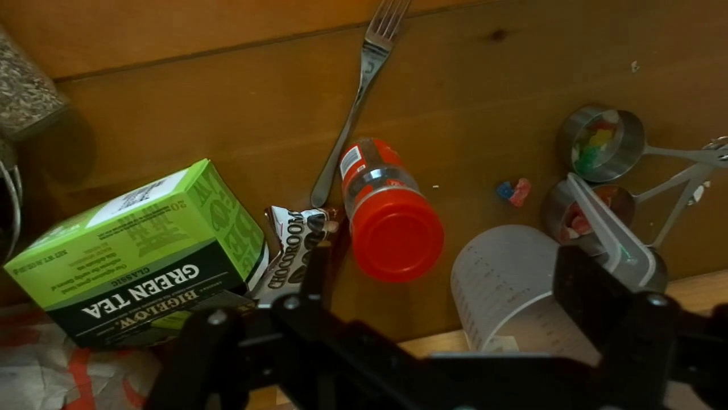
The tea box at (143, 228) and the fork at (361, 94): distance?
A: 4.1 inches B: 13.5 inches C: 7.5 inches D: 2.3 inches
Answer:
C
The packet at (293, 245) and the spot at pixel (279, 153): distance?
A: 3.1 inches B: 13.1 inches C: 6.4 inches D: 26.8 inches
Answer:
A
The spot at pixel (486, 78) and the spot at pixel (53, 95): distance?
A: 23.4 inches B: 6.9 inches C: 12.7 inches D: 42.8 inches
Answer:
C
The spot at pixel (326, 132) and the spot at pixel (540, 126): distance?
A: 4.1 inches B: 7.3 inches C: 13.1 inches
Answer:
B
The spot at pixel (557, 18) and the spot at pixel (685, 250): distance?
A: 11.5 inches B: 20.7 inches C: 37.4 inches D: 67.4 inches
Answer:
A
Depth reading at the packet at (293, 245)?
A: 50.6 inches B: 26.2 inches C: 7.0 inches D: 13.6 inches
Answer:
D
how far away is the fork at (361, 94) from the camera in this shot
A: 39.9 inches B: 19.2 inches C: 13.3 inches D: 27.6 inches
Answer:
C
